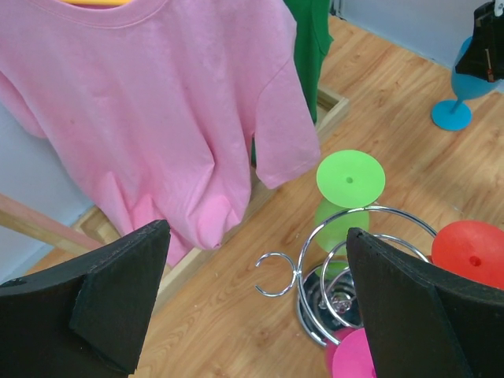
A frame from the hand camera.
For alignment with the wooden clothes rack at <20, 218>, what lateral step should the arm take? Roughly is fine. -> 28 cm to the left
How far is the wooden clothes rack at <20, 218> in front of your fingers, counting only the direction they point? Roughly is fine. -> about 11 cm
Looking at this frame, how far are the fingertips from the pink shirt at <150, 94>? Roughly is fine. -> about 29 cm
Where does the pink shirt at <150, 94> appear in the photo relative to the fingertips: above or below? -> above
